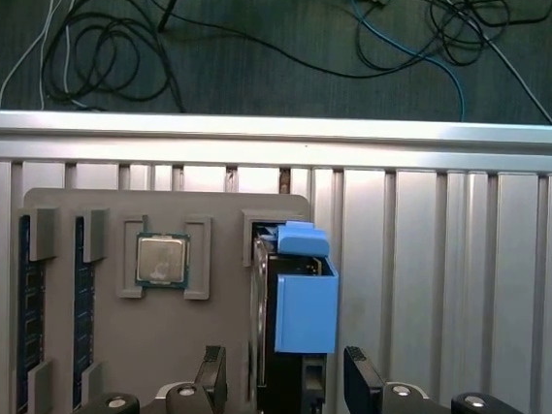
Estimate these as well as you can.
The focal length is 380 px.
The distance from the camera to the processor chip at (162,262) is 262mm.
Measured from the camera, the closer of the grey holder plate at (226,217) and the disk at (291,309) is the disk.
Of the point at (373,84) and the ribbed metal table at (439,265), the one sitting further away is the point at (373,84).
